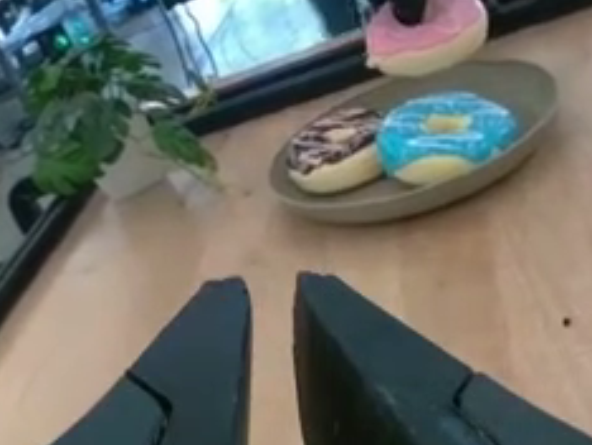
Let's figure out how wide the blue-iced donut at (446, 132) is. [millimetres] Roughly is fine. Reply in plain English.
About 80 mm, judging by the image.

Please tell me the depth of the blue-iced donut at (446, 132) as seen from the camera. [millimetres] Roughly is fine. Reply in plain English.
The depth is 493 mm.

